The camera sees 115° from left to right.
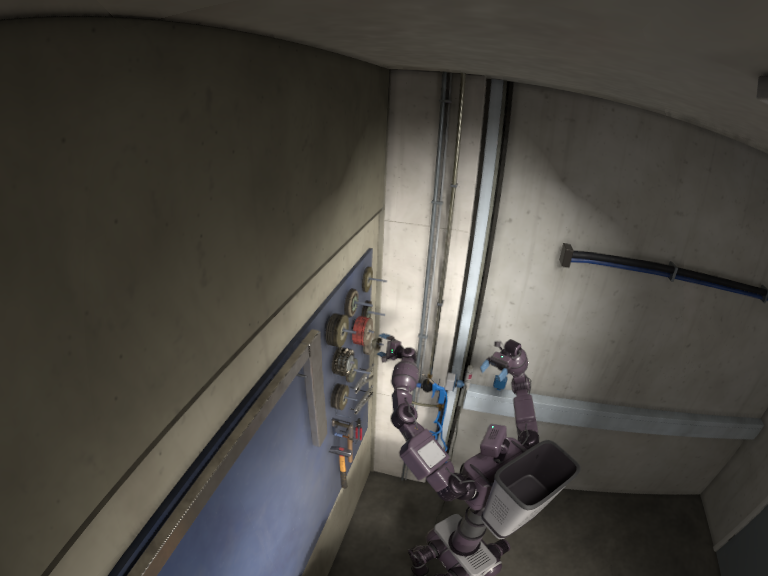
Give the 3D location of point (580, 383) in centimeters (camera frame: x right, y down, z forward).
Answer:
(131.8, 64.0, 228.0)

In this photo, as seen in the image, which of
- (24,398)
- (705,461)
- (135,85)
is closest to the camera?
(24,398)

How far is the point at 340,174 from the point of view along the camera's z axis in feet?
4.251

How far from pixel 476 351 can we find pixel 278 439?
5.126ft

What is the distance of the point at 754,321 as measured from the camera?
1.696 meters

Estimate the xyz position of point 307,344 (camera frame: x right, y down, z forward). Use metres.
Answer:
(-0.244, 0.180, 1.194)

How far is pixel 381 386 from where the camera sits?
8.245 ft

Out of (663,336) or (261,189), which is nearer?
(261,189)

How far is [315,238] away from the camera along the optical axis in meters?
1.192

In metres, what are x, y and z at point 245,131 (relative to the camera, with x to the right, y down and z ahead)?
(-0.293, -0.331, 0.727)

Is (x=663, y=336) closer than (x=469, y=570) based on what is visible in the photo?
No

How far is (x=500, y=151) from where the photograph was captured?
5.942 feet

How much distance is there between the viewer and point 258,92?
73.3 centimetres

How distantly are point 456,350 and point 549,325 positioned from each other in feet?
1.976

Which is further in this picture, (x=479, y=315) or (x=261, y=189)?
(x=479, y=315)

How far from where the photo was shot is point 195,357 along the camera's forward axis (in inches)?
27.49

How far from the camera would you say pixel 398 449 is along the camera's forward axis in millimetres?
2778

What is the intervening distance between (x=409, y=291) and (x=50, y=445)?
1.882 metres

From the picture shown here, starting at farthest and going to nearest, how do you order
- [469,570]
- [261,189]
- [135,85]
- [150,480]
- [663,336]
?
[663,336], [469,570], [261,189], [150,480], [135,85]

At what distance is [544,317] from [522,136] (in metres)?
1.059

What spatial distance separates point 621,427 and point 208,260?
2.759m

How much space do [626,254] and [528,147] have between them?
0.818 m

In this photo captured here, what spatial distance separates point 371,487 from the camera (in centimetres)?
285.1
